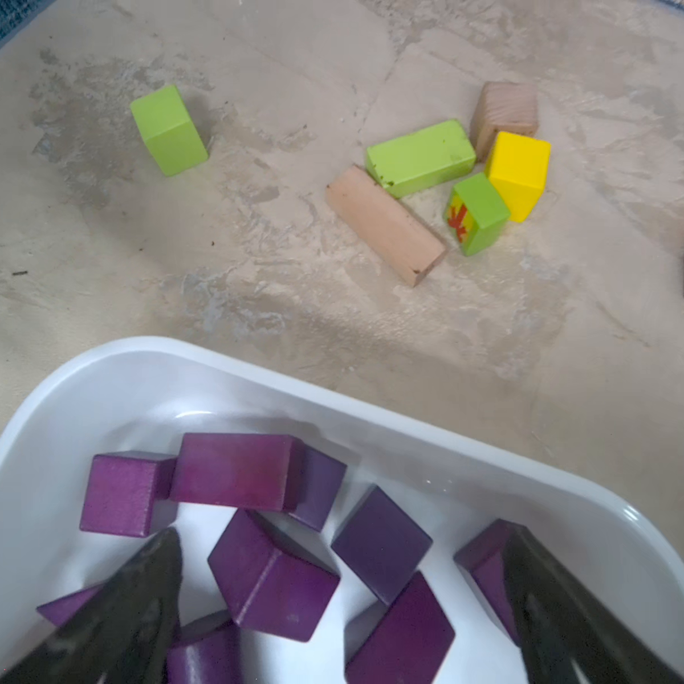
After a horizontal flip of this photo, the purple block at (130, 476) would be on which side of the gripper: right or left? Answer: Right.
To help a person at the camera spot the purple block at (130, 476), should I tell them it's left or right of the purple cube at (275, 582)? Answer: Left.
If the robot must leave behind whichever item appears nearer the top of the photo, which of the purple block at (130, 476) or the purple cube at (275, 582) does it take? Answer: The purple cube.
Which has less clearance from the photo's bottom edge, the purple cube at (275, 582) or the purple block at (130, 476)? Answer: The purple cube.
